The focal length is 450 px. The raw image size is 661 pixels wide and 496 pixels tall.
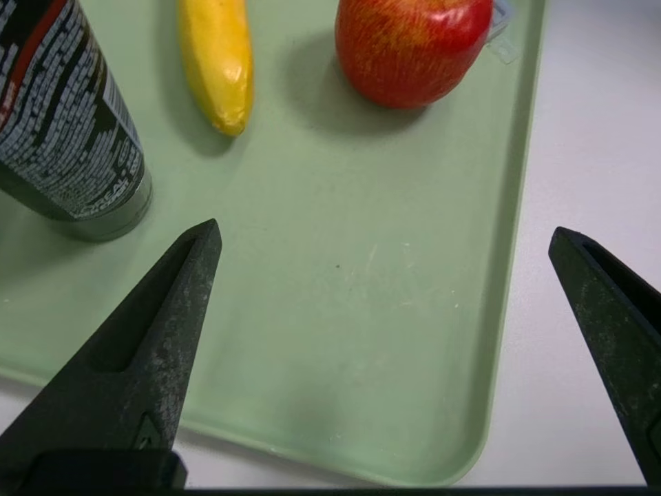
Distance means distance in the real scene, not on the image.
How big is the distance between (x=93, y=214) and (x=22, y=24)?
3.02 inches

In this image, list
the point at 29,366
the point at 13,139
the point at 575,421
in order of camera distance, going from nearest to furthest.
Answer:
the point at 13,139 < the point at 29,366 < the point at 575,421

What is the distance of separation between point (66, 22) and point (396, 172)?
0.164 metres

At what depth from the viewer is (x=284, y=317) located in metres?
0.210

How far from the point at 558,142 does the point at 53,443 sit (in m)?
0.301

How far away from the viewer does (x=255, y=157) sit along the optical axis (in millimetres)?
235

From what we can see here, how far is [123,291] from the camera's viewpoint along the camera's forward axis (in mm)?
202

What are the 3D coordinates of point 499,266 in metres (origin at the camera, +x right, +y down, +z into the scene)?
(0.092, 0.010, 0.237)

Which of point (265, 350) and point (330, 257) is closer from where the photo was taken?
point (265, 350)

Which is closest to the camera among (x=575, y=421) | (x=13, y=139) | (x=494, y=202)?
(x=13, y=139)

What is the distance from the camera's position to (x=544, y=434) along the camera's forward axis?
0.214m

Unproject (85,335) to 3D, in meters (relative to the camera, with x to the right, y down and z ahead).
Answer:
(-0.103, 0.037, 0.193)

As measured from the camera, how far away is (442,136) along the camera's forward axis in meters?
0.262

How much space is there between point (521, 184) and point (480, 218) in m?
0.031

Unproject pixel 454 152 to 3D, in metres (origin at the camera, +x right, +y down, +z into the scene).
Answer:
(0.074, -0.056, 0.259)

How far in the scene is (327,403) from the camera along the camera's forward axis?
200 mm

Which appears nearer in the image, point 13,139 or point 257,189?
point 13,139

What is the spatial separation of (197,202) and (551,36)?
0.904 feet

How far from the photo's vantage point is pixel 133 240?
0.210 metres

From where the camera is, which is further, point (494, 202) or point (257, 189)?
point (494, 202)

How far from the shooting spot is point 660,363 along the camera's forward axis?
0.250 feet

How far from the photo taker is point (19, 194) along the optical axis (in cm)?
14.6

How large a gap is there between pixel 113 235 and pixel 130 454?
162mm
